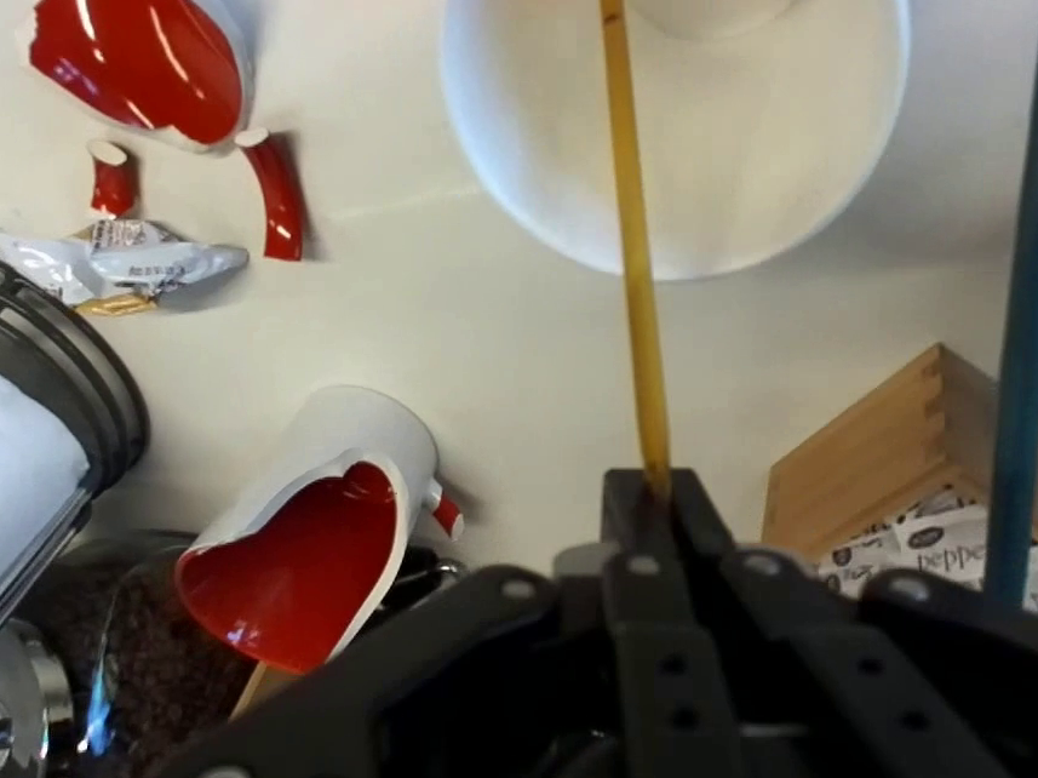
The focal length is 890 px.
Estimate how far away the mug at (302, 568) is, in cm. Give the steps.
Real size ≈ 13.3 cm
Edge pixels: (238, 649), (420, 420)
Size in the image = √((420 - 238)² + (649 - 420)²) = 293 px
Depth = focal length · real size / size in the image = 890 · 13.3 / 293 = 40.4 cm
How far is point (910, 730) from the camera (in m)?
0.09
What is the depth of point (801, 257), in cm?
31.1
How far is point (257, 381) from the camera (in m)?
0.44
